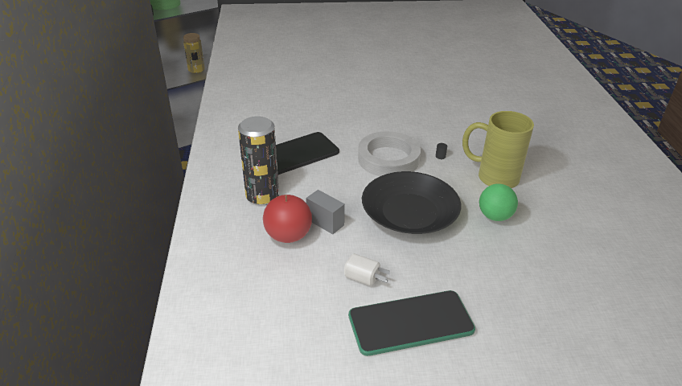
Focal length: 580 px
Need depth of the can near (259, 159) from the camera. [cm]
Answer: roughly 84.7cm
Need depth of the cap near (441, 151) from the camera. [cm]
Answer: roughly 100.0cm
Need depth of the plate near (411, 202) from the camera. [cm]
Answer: roughly 90.9cm
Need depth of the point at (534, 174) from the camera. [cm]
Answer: roughly 97.8cm
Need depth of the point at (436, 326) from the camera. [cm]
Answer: roughly 71.2cm
